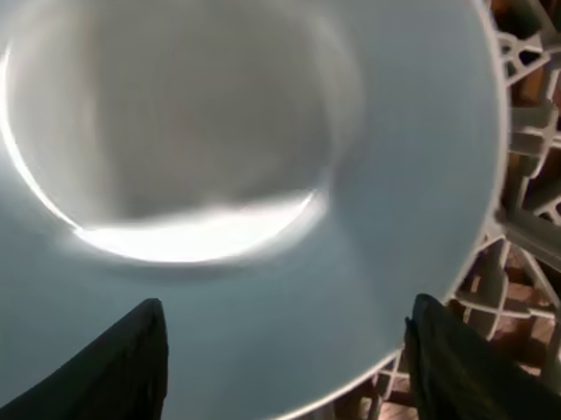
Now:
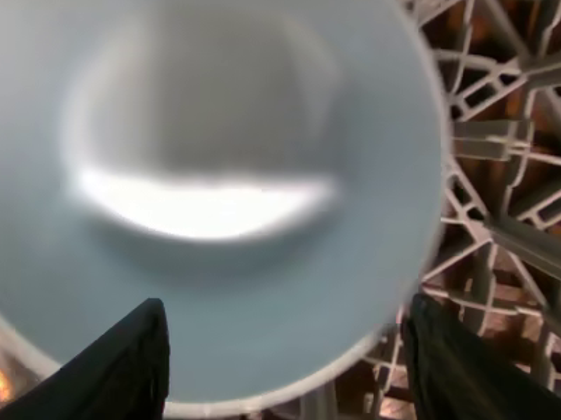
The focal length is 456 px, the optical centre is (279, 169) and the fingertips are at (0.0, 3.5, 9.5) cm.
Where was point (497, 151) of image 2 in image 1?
[535, 146]
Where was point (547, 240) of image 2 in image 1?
out of view
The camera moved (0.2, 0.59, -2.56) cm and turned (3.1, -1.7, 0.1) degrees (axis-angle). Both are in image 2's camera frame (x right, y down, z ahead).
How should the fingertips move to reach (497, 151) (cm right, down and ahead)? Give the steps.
Match in image 1: (535, 146)
Lens distortion: small
Corrected for the turn = (535, 146) rotated by (-3.1, 1.7, -0.1) degrees = (553, 170)
Disparity in x = 553 - 497 = 56 px
Pixels from centre = 553 - 279 = 274 px
Depth = (focal length · move right - pixels from centre · move ahead) / disparity = (456 · 0.2 - 274 · (-2.56)) / 56 = (91.2 - (-701.44)) / 56 = 792.64 / 56 = 14.2 cm
Right of the camera = (x - centre x) · depth / focal length = (497 - 279) · 14.2 / 456 = 6.8 cm
Down from the camera = (y - centre y) · depth / focal length = (151 - 169) · 14.2 / 456 = -0.6 cm
Offset = (right, down, depth) - fingertips = (6.8, -0.6, 14.2) - (0.0, 3.5, 9.5) = (6.8, -4.1, 4.7) cm
If I closed now, would that point be between the fingertips? no
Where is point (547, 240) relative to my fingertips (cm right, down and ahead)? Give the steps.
Match in image 1: out of view, so can't triangulate
Depth by eye ≈ 17.4 cm
Right of the camera = (x - centre x) · depth / focal length = (547 - 279) · 17.4 / 456 = 10.2 cm
Down from the camera = (y - centre y) · depth / focal length = (240 - 169) · 17.4 / 456 = 2.7 cm
Offset = (right, down, depth) - fingertips = (10.2, 2.7, 17.4) - (0.0, 3.5, 9.5) = (10.2, -0.8, 7.9) cm
If I closed now, would that point be between the fingertips? no
